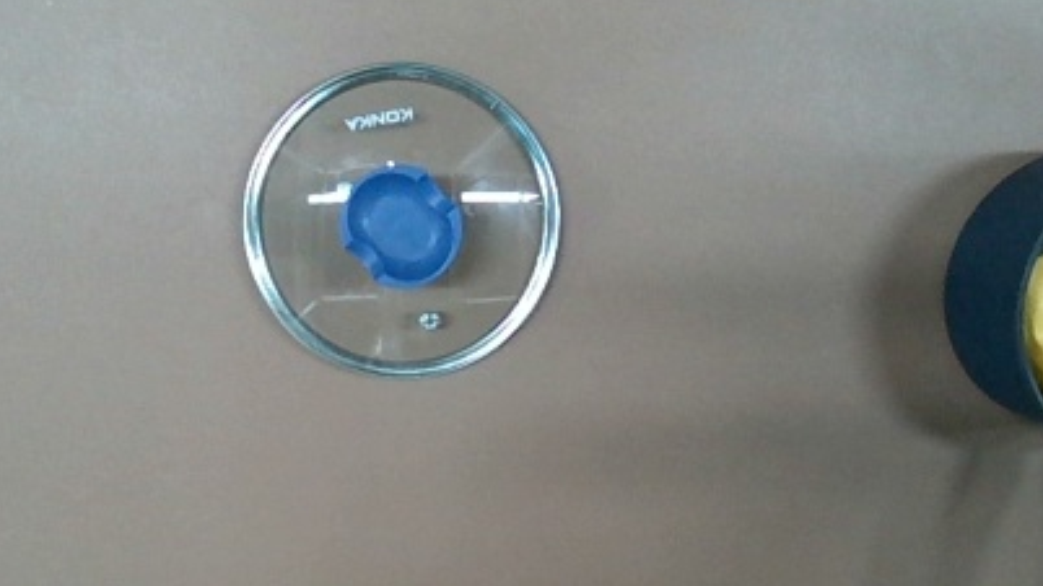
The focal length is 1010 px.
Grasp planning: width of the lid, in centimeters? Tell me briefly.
Somewhere near 17.3 cm.
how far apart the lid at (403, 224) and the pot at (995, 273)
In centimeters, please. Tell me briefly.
Approximately 30.9 cm.
